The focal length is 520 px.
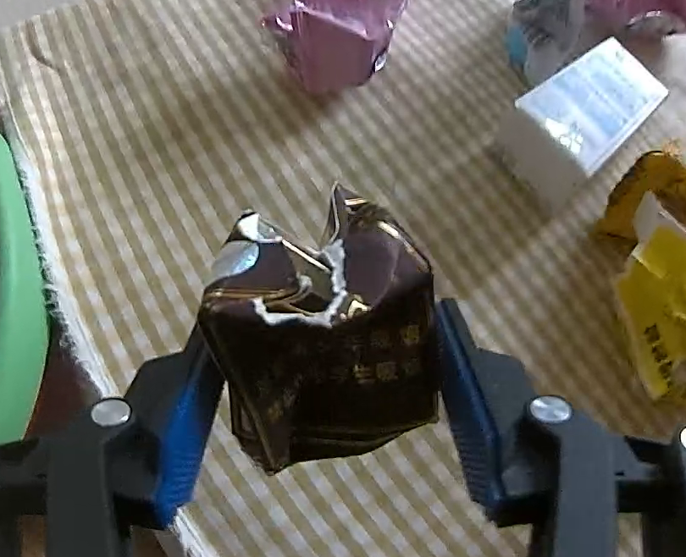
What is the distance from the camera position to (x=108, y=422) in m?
0.077

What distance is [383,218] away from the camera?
0.116 metres

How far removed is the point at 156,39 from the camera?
9.67 inches

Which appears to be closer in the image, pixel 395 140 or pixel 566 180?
pixel 566 180

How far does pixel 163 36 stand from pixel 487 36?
7.70 inches

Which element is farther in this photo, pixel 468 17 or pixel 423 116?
pixel 468 17

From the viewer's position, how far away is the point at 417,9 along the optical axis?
0.290 m

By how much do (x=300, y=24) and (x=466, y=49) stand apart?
0.118 meters

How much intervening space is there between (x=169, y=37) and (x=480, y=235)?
0.193 metres

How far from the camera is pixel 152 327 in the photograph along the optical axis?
0.199m

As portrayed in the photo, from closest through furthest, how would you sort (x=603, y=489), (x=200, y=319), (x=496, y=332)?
(x=603, y=489) < (x=200, y=319) < (x=496, y=332)

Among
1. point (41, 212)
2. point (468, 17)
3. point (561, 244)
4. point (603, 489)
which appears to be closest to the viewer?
point (603, 489)

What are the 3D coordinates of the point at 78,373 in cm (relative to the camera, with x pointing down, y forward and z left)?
(4.1, 18.2, 10.1)

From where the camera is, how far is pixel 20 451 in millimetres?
72

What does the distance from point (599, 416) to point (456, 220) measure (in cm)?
11.7

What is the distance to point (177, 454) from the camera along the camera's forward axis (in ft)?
0.264

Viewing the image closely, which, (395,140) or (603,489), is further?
(395,140)

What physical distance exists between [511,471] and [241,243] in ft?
0.225

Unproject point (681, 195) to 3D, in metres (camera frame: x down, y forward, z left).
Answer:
(-0.032, 0.205, -0.159)

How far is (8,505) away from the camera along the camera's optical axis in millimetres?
66

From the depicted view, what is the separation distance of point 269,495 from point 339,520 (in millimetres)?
28

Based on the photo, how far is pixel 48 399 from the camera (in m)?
0.179

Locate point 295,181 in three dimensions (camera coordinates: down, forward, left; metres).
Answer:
(-0.044, 0.232, 0.022)
